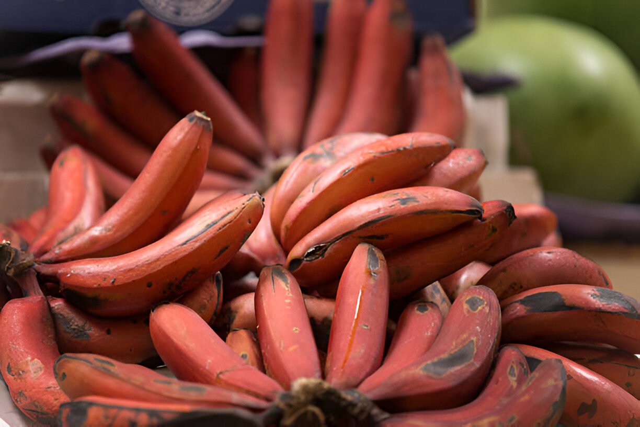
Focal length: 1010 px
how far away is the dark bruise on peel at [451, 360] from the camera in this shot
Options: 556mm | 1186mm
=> 556mm
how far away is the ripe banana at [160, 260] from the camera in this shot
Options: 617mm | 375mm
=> 617mm
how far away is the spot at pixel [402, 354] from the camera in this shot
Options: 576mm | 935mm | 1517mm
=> 576mm
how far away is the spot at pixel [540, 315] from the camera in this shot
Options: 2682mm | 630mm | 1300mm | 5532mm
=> 630mm
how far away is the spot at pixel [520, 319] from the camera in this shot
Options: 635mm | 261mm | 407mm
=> 635mm
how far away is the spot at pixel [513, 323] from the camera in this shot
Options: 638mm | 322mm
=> 638mm
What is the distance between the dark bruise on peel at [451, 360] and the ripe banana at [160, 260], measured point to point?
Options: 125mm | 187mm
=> 187mm
